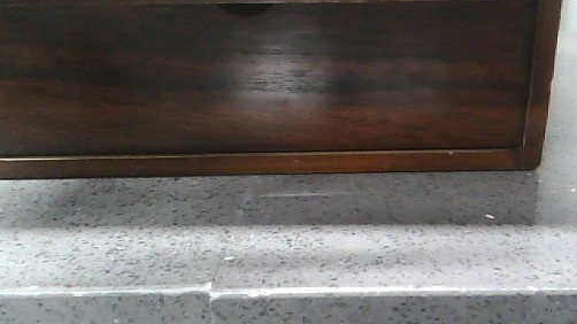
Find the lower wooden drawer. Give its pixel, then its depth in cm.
(410, 75), 32.5 cm
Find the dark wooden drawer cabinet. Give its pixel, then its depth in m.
(79, 90), 0.326 m
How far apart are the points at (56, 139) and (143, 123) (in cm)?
5.3
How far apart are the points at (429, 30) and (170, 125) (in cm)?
16.0
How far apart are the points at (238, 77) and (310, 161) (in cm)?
6.5
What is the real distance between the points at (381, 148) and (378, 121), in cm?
1.8
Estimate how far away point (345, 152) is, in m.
0.34
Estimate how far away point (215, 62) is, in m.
0.32
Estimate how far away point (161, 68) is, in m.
0.32
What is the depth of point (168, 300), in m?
0.24
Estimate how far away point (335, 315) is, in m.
0.24
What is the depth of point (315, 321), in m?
0.24
